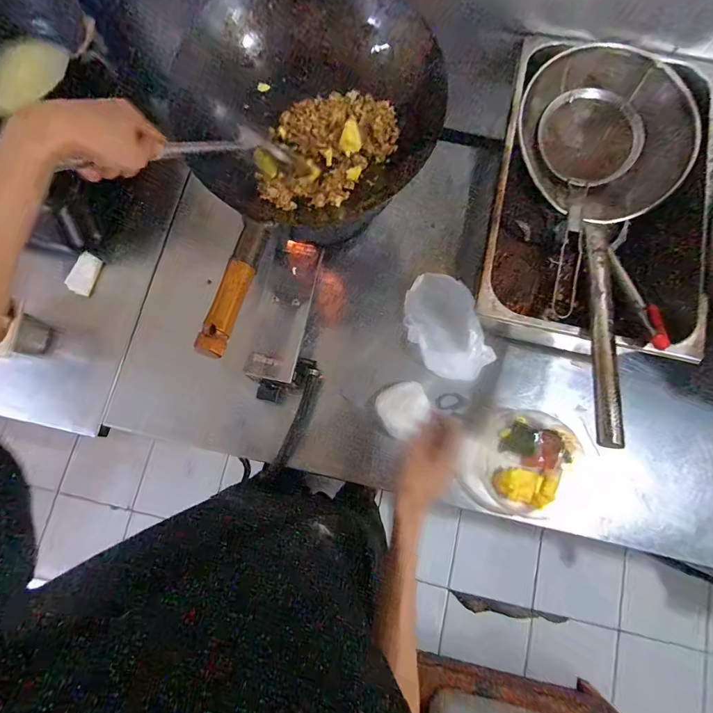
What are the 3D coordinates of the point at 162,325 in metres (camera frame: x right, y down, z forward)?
(-0.384, -0.058, 0.777)

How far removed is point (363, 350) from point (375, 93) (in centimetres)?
42.2

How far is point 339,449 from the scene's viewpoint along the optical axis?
2.211 feet

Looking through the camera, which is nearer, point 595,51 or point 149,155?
point 149,155

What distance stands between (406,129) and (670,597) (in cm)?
201.3

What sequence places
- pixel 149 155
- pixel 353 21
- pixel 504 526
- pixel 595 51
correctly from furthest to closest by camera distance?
pixel 504 526 > pixel 595 51 > pixel 353 21 > pixel 149 155

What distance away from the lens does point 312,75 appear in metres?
0.654

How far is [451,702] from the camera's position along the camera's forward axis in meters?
1.294

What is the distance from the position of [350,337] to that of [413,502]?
13.68 inches

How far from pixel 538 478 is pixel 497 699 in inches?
45.06

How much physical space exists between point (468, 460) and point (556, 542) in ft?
3.726

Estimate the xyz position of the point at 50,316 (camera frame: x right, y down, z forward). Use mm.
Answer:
(-556, -71, 713)

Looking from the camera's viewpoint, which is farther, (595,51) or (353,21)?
(595,51)

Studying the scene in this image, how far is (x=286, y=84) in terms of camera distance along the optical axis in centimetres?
65.7

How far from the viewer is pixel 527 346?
2.312 feet

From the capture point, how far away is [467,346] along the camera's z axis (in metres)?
0.678

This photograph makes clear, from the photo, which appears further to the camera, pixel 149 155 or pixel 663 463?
pixel 663 463

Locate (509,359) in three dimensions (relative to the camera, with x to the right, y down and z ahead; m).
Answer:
(0.275, 0.007, 0.710)

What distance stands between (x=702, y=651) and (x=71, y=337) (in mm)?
2297

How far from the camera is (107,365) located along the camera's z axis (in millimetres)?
769

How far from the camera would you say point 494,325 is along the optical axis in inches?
27.47

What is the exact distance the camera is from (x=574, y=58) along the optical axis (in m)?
0.697

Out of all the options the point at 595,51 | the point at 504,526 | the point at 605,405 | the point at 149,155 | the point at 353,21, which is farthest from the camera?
the point at 504,526
